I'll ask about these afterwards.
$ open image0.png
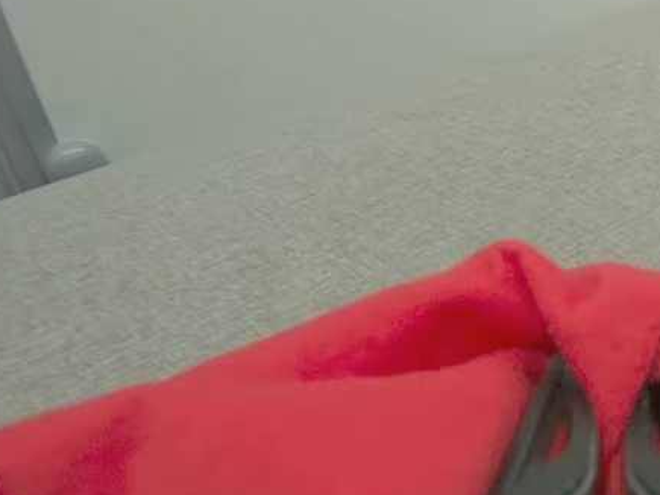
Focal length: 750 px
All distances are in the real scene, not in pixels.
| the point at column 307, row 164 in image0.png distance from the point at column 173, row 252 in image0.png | 7.2 centimetres |
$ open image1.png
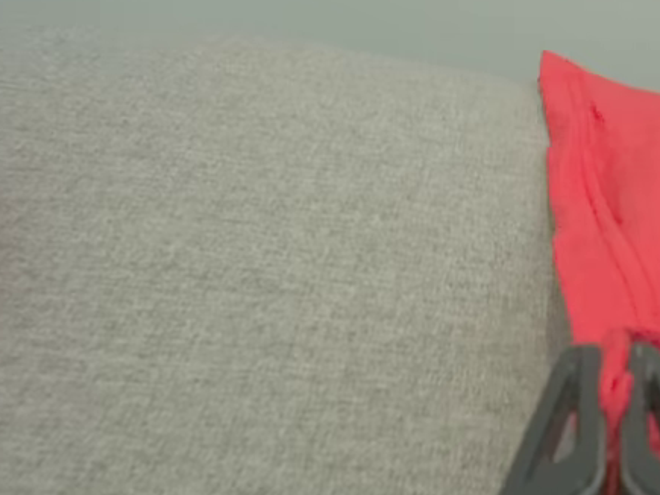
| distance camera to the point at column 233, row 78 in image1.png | 28.8 centimetres |
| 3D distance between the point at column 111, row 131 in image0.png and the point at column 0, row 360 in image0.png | 43.5 centimetres |
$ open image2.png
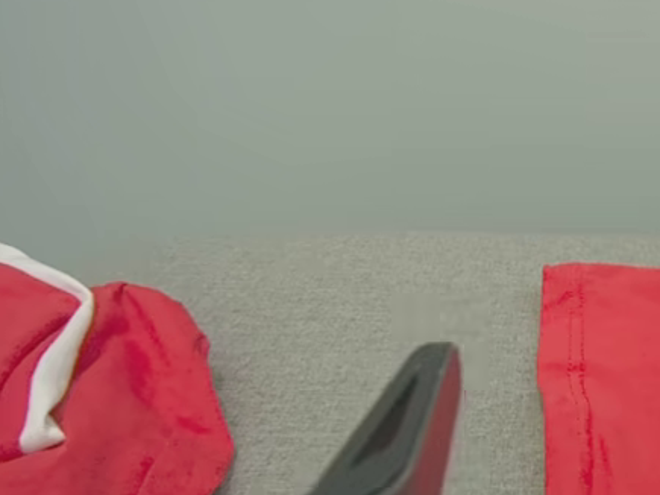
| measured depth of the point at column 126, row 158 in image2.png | 81.7 centimetres |
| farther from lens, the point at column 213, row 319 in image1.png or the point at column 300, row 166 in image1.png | the point at column 300, row 166 in image1.png |
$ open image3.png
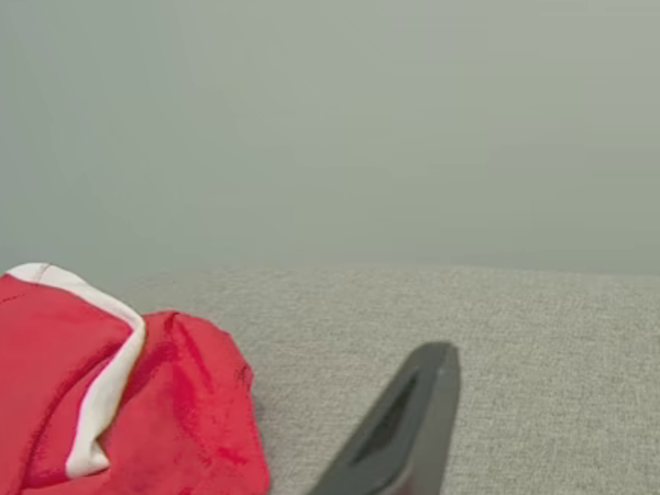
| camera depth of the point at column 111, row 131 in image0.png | 66.5 centimetres |
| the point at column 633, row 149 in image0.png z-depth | 31.0 centimetres |
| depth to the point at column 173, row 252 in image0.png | 28.5 centimetres |
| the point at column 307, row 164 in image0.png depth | 33.0 centimetres |
